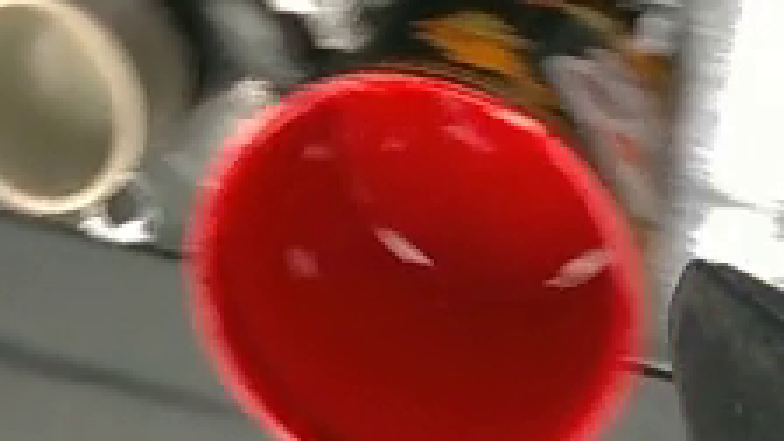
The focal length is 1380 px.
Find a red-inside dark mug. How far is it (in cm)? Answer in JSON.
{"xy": [425, 236], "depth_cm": 38.5}
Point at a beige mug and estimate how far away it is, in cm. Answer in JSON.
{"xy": [57, 78], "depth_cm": 44.5}
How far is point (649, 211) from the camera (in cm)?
31.1
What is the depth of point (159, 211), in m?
0.46
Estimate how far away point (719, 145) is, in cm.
38.6
